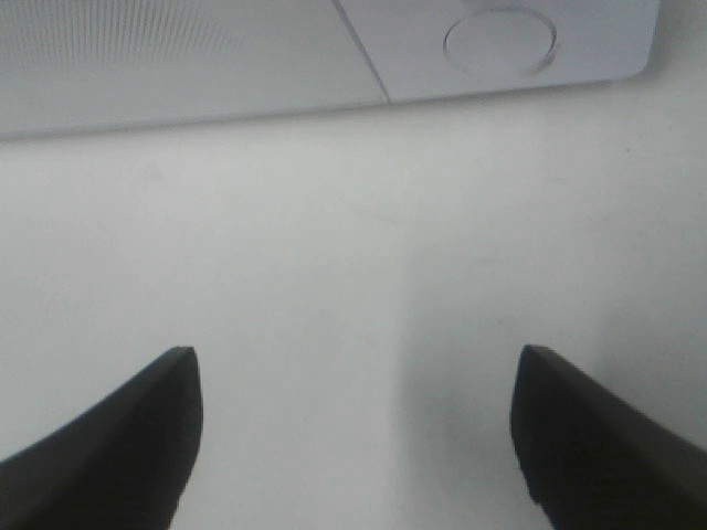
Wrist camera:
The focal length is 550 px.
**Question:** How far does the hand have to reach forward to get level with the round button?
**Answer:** 9.0 cm

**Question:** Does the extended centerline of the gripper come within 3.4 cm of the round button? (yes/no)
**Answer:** no

